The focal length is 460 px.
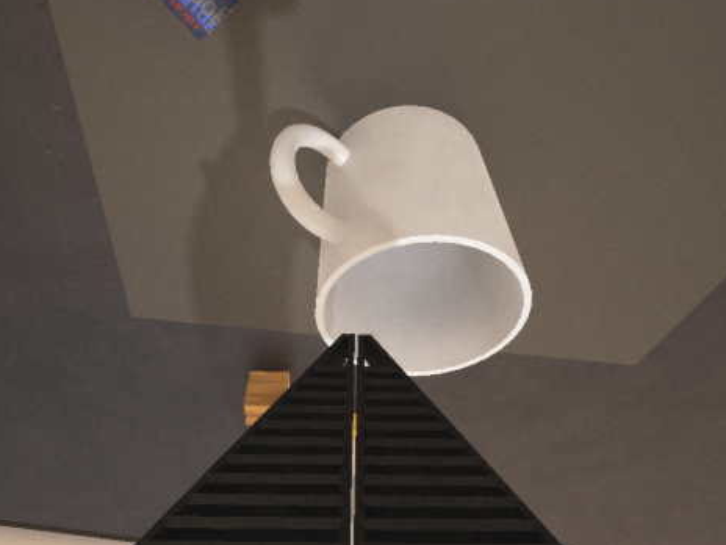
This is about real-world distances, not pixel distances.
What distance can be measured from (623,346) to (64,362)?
472 millimetres

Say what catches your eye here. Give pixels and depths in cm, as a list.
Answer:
- mug (399,202): 17.9 cm
- cube (263,392): 39.2 cm

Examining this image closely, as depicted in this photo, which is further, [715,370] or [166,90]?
[715,370]

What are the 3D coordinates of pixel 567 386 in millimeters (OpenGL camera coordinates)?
(192, -106, -432)

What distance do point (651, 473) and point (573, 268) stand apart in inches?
16.83

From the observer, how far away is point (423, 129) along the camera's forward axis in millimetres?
219

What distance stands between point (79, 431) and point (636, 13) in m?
0.572

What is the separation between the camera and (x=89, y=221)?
287 mm

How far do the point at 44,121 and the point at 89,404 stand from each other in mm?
302

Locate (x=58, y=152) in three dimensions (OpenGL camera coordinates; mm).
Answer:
(-166, 66, -253)

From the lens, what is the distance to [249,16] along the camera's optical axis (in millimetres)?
206

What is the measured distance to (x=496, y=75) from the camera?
0.740 ft

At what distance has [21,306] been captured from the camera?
1.121ft

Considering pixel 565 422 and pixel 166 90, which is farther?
pixel 565 422

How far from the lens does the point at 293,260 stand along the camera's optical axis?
1.025 feet

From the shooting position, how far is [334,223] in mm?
179

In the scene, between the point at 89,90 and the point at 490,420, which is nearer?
the point at 89,90

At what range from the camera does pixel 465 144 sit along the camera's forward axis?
0.736 feet
